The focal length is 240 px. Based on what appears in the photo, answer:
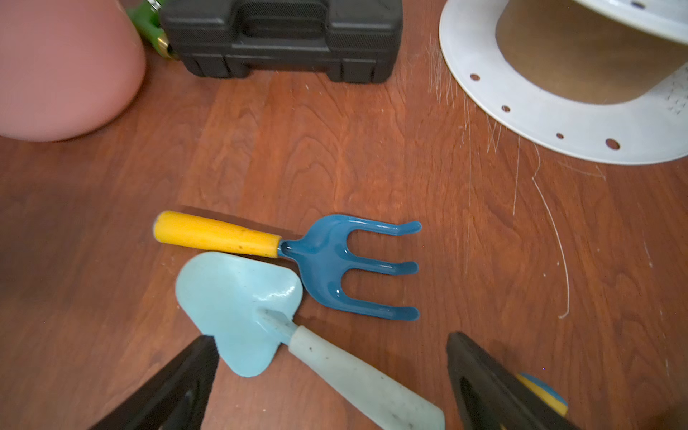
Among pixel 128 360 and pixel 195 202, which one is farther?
pixel 195 202

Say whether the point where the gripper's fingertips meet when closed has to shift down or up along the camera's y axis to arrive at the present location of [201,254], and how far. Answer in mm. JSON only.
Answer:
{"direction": "up", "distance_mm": 19}

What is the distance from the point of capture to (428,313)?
0.613ft

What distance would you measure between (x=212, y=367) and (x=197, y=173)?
191mm

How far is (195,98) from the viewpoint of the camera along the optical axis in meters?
0.271

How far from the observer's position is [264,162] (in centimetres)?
24.0

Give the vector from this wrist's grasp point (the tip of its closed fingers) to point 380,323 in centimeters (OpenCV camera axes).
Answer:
(3.5, 2.9, 9.0)

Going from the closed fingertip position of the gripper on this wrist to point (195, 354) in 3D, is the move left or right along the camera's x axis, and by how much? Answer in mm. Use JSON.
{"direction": "left", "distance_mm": 48}

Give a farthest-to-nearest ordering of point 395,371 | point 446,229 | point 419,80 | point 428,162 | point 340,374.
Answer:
point 419,80, point 428,162, point 446,229, point 395,371, point 340,374

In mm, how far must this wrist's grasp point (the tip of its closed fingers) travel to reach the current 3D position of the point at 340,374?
74

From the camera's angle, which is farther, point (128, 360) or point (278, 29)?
point (278, 29)

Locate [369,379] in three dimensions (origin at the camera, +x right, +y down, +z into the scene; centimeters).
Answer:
(2.2, 9.8, 15.2)

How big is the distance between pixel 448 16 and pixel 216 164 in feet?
1.057

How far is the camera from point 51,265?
8.24 inches

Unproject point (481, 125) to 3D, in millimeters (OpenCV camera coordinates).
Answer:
(153, -84, 249)

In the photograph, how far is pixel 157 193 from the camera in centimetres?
23.2

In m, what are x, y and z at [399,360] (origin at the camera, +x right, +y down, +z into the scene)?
(0.048, 0.101, 0.176)

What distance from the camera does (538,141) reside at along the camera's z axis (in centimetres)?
23.8

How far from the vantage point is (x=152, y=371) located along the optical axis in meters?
0.178

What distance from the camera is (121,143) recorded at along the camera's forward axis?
253mm

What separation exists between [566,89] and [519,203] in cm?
13.7

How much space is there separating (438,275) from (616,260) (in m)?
0.148

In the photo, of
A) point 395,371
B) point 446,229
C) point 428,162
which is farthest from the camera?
point 428,162

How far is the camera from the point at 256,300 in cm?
18.9

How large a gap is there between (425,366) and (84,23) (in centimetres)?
38.1

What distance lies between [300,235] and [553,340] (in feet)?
0.679
